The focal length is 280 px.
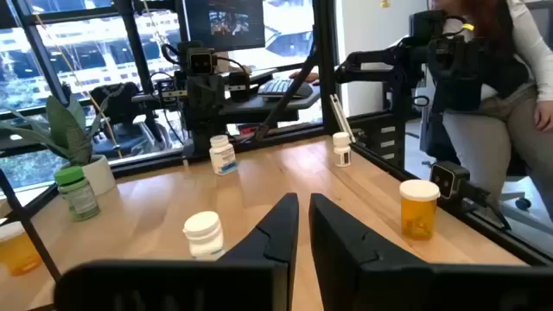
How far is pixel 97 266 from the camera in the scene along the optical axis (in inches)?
1.38

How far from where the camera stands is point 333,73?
0.748 meters

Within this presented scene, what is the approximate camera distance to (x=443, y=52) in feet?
2.295

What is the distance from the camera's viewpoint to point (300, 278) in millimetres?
329

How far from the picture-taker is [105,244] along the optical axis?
446 millimetres

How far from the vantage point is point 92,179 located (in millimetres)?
631

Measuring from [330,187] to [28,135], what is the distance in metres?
0.653

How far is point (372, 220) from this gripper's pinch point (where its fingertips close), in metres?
0.343

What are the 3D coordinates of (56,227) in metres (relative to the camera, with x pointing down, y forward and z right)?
(0.130, 0.514, -0.413)

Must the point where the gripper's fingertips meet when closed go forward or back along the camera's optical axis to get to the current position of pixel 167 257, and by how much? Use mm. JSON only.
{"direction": "forward", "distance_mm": 287}

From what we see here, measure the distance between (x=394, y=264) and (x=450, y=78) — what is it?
0.806 meters

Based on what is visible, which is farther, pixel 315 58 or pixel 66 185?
pixel 315 58

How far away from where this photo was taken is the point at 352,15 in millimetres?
2218

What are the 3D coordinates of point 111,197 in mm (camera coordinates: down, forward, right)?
(88, 616, -372)

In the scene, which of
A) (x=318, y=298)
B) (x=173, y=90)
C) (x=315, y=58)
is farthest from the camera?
(x=315, y=58)

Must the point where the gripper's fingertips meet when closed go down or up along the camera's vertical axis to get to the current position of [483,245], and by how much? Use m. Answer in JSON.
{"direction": "down", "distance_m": 0.089}

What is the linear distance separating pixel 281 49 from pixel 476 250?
2.345m

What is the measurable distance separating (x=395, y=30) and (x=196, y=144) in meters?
2.236

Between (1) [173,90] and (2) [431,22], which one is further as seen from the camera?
(2) [431,22]

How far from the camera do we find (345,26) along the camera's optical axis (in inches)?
87.97

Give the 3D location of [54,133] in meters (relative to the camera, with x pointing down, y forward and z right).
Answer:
(-0.054, 0.611, -0.496)

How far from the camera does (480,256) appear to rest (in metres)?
0.323

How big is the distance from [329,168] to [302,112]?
420 mm

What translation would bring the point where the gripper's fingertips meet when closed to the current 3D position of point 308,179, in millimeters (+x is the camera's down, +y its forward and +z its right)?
(25, 463, 50)

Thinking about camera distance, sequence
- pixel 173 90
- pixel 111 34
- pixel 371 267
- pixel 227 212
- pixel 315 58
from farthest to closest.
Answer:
1. pixel 111 34
2. pixel 315 58
3. pixel 173 90
4. pixel 227 212
5. pixel 371 267

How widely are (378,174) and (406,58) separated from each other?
45.4cm

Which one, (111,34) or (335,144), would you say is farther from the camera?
(111,34)
